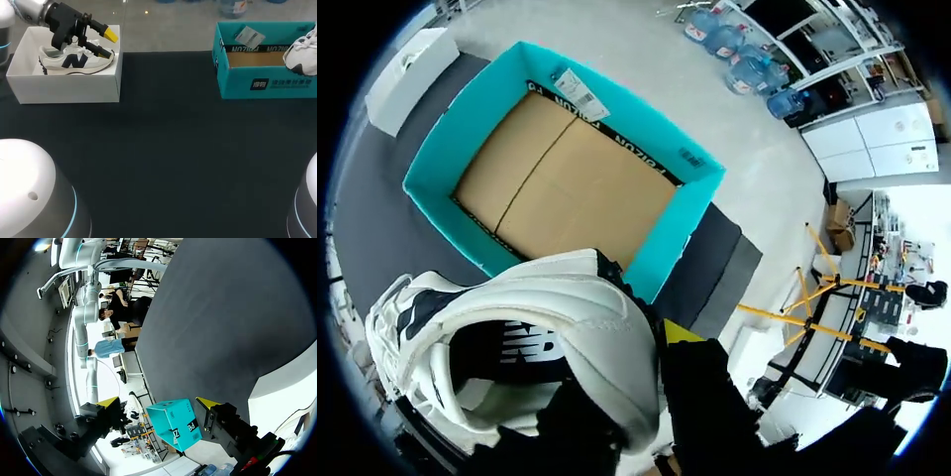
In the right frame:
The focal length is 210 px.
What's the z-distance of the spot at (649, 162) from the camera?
37.5 cm
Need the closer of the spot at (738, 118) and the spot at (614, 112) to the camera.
The spot at (614, 112)
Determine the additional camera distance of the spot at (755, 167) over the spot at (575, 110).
116.7 cm
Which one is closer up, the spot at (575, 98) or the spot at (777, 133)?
The spot at (575, 98)
